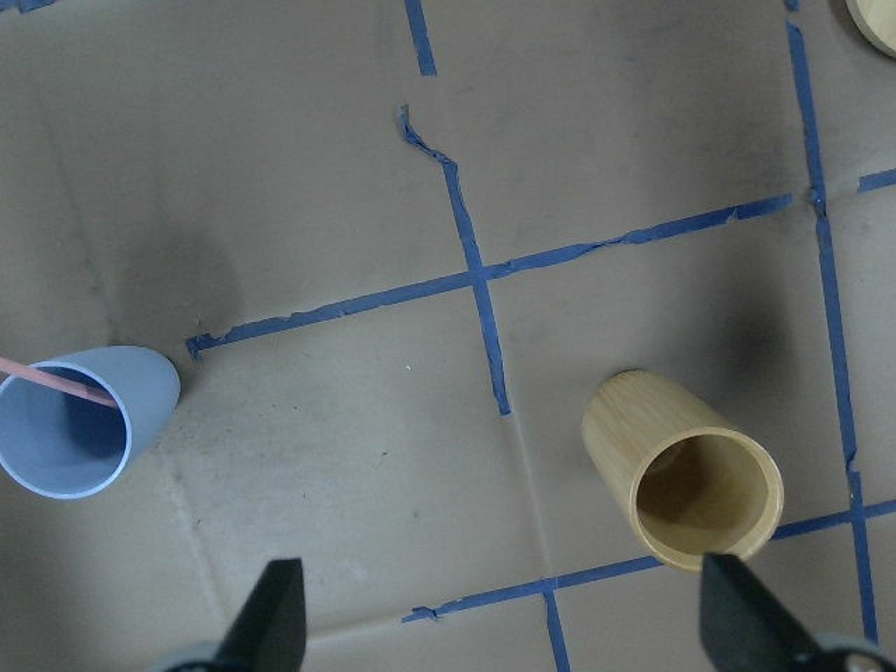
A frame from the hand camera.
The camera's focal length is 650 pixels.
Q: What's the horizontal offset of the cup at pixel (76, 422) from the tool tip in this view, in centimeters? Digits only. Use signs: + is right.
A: -24.9
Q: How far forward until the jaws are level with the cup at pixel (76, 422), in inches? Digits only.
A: 9.8
